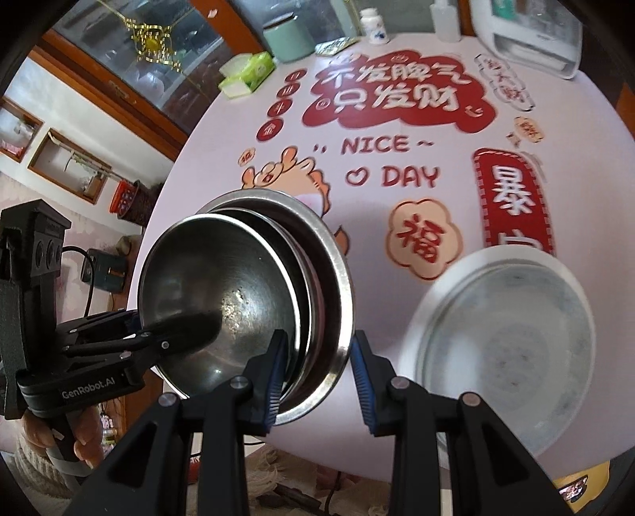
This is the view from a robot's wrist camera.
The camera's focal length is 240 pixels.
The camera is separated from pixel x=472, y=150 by 23.5 centimetres.
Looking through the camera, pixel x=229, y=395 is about 6.8 centimetres away.
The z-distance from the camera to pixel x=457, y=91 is 26.4 centimetres.
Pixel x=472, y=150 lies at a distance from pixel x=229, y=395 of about 34.3 centimetres.
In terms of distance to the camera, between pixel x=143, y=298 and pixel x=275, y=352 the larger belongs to pixel x=143, y=298.
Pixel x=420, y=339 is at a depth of 19.6 centimetres.
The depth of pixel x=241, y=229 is 11.3 centimetres.
